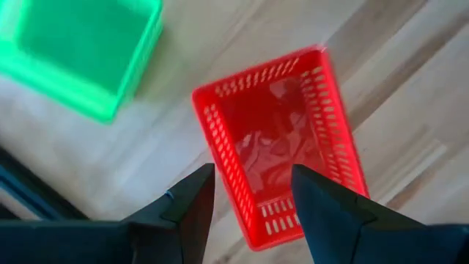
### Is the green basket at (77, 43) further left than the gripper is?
yes

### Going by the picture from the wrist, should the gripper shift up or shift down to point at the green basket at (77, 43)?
Up.

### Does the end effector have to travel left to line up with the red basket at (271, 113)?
no

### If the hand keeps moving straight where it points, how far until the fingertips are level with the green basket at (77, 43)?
Approx. 15.9 centimetres.

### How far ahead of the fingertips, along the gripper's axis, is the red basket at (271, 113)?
14.1 centimetres.

